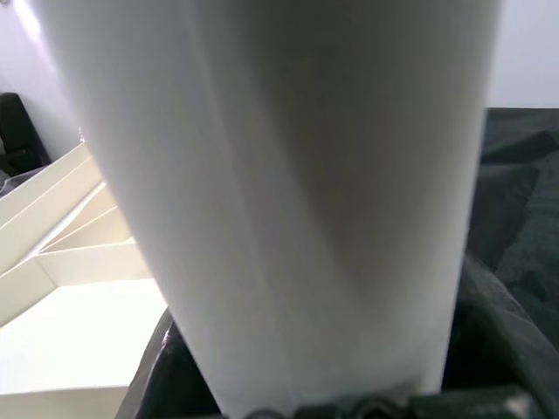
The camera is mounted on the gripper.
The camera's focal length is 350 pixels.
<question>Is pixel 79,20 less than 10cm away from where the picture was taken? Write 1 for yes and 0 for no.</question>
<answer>1</answer>
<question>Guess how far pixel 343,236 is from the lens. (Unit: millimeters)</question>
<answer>51mm</answer>
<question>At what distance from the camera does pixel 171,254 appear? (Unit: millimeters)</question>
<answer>58mm</answer>
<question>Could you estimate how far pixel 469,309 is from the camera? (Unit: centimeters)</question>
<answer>6cm</answer>
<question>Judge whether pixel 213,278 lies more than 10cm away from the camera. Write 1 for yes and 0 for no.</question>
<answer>0</answer>
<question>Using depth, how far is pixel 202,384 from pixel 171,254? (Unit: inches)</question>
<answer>1in</answer>
